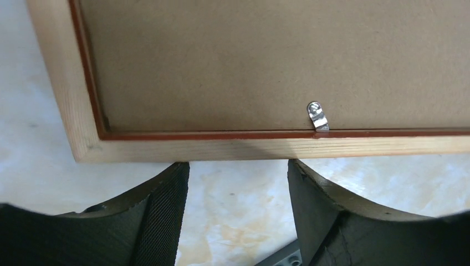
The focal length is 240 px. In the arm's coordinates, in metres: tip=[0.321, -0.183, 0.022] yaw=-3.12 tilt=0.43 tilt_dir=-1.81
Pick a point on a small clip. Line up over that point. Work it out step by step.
Small clip: pixel (313, 107)
Where the gripper would land: (237, 157)
Offset right in the picture ≈ 0.046 m
Offset up in the picture ≈ 0.033 m
Picture right, in the arm's axes = (cos(yaw), sin(yaw)) = (cos(-3.12), sin(-3.12)) = (-1.000, -0.022)
Picture up, in the arm's axes = (-sin(yaw), cos(yaw)) = (0.022, -1.000)
Move = offset right · picture right + offset up · picture up = 0.046 · (-1.000, -0.022) + 0.033 · (0.022, -1.000) = (-0.045, -0.034) m
Target = tip + move = (0.321, -0.183) + (-0.045, -0.034) = (0.276, -0.217) m
Length of the move = √((-0.045)² + (-0.034)²) = 0.056 m
Lined up before the move (within 0.02 m)? 0.056 ≥ 0.02, so no
